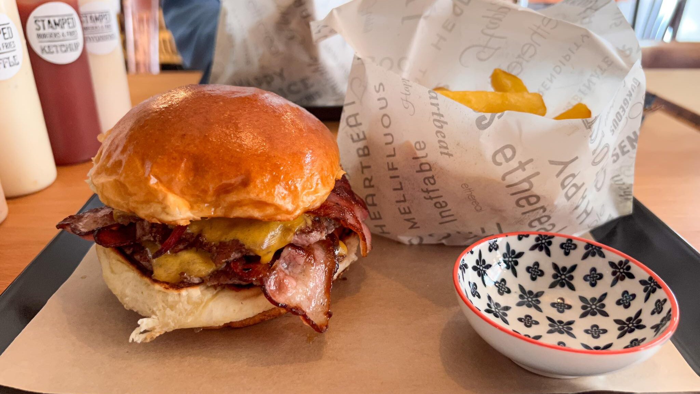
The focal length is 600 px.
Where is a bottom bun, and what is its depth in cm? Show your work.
Pixel: (188, 299)
Endpoints: (117, 297), (356, 257)
Size in pixels = sqrt((356 - 117)**2 + (297 - 257)**2) = 242 px
Actual size ~ 10.0 cm
Distance from the camera = focal length * actual size / size in pixels = 600 * 10.0 / 242 = 24.8 cm
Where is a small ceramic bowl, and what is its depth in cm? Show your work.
Pixel: (564, 303)
Endpoints: (455, 278), (673, 329)
Size in pixels = sqrt((673 - 455)**2 + (329 - 278)**2) = 224 px
Actual size ~ 9.7 cm
Distance from the camera = focal length * actual size / size in pixels = 600 * 9.7 / 224 = 26.0 cm
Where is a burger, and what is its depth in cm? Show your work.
Pixel: (220, 211)
Endpoints: (61, 221), (365, 226)
Size in pixels = sqrt((365 - 61)**2 + (226 - 221)**2) = 304 px
Actual size ~ 12.5 cm
Distance from the camera = focal length * actual size / size in pixels = 600 * 12.5 / 304 = 24.7 cm
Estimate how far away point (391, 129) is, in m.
0.304
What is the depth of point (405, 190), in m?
0.317
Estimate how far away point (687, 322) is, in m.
0.256
